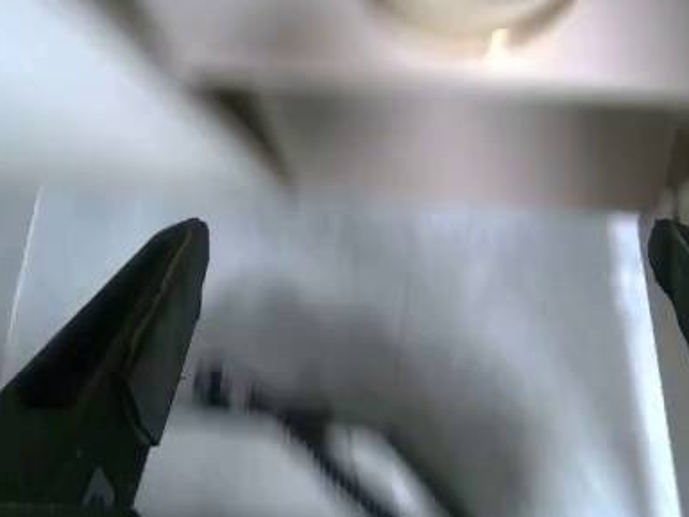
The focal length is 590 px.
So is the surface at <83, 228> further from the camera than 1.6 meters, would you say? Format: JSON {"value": false}
